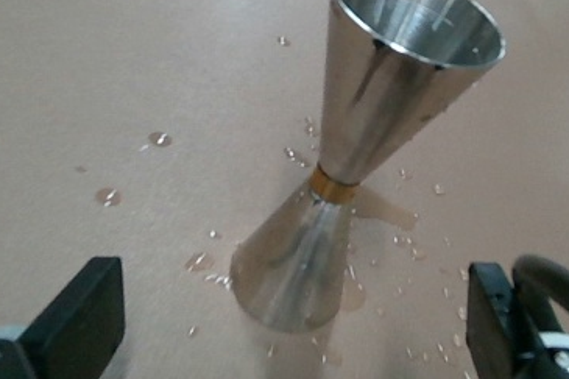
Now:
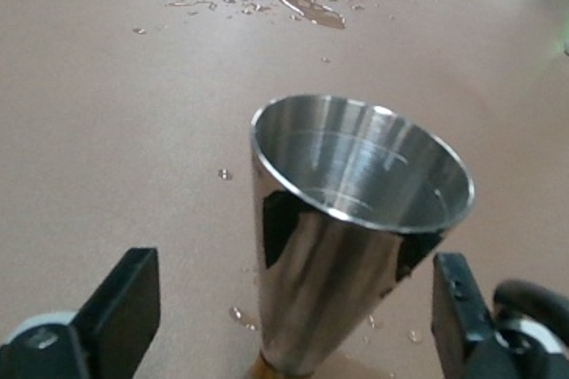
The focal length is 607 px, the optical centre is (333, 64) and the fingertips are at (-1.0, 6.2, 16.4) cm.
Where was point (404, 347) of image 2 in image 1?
[428, 196]
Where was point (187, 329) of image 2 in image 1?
[250, 158]
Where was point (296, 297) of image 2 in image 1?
[353, 115]
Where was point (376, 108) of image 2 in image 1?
out of view
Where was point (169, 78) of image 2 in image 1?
out of view
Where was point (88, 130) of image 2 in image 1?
out of view
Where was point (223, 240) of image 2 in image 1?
[281, 95]
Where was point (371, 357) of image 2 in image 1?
[399, 200]
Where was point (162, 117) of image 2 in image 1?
out of view
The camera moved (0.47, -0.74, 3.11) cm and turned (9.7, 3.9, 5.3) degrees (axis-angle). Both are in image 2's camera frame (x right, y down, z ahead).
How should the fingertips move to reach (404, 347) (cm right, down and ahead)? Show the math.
Match in image 1: (428, 196)
Lens distortion: small
With the camera's turn undone = (428, 196) rotated by (-9.7, -3.9, -5.3) degrees = (407, 299)
Parallax in y = 299 - 347 = -48 px
Pixels from centre = 299 - 64 = 235 px
Depth = (focal length * move down - pixels from centre * move ahead) / parallax = (607 * (-0.74) - 235 * 3.11) / (-48) = (-449.18 - 730.85) / (-48) = -1180.03 / (-48) = 24.6 cm
Right of the camera = (x - centre x) * depth / focal length = (404 - 333) * 24.6 / 607 = 2.9 cm
Down from the camera = (y - centre y) * depth / focal length = (347 - 64) * 24.6 / 607 = 11.5 cm
Offset = (right, down, depth) - fingertips = (2.9, 11.5, 24.6) - (-1.0, 6.2, 16.4) = (3.9, 5.3, 8.2) cm
Is that point where the fingertips would close? no
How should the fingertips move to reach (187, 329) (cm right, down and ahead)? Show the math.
Match in image 1: (250, 158)
Lens distortion: small
With the camera's turn undone = (250, 158) rotated by (-9.7, -3.9, -5.3) degrees = (217, 279)
Parallax in y = 279 - 329 = -50 px
Pixels from centre = 279 - 64 = 215 px
Depth = (focal length * move down - pixels from centre * move ahead) / parallax = (607 * (-0.74) - 215 * 3.11) / (-50) = (-449.18 - 668.65) / (-50) = -1117.83 / (-50) = 22.4 cm
Right of the camera = (x - centre x) * depth / focal length = (187 - 333) * 22.4 / 607 = -5.4 cm
Down from the camera = (y - centre y) * depth / focal length = (329 - 64) * 22.4 / 607 = 9.8 cm
Offset = (right, down, depth) - fingertips = (-5.4, 9.8, 22.4) - (-1.0, 6.2, 16.4) = (-4.4, 3.6, 6.0) cm
Is that point where the fingertips would close? no
